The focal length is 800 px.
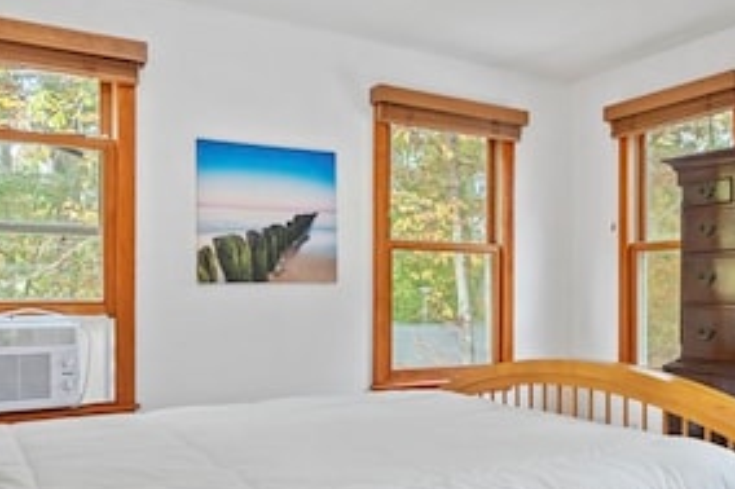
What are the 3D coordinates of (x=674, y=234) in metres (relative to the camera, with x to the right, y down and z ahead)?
(1.62, -0.06, 3.99)

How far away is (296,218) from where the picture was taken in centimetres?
401

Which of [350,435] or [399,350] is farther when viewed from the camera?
[399,350]

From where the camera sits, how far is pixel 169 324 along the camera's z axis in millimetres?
3770

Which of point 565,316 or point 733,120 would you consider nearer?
point 733,120

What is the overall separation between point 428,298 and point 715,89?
1836mm

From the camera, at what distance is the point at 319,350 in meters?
4.03

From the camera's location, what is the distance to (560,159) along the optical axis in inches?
186

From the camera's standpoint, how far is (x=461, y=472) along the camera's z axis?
158 centimetres

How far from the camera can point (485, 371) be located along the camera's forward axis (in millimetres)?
2895

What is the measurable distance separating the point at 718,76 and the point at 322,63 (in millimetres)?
1929

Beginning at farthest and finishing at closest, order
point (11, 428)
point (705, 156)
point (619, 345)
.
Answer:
point (619, 345) → point (705, 156) → point (11, 428)

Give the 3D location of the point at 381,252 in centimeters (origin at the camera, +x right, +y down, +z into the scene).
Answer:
(10, 5, 417)

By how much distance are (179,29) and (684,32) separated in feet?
7.70

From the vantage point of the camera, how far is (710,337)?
3.00 meters

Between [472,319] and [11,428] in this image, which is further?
[472,319]

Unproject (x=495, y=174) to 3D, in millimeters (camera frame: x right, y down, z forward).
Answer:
(752, -400, 4573)

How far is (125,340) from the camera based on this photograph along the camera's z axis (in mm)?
3665

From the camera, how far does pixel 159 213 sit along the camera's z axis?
379 centimetres

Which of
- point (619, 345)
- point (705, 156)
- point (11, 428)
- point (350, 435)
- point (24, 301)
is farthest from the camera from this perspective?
point (619, 345)

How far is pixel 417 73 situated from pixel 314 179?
836mm

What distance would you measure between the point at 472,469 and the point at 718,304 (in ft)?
5.98

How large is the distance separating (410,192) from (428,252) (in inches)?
13.1
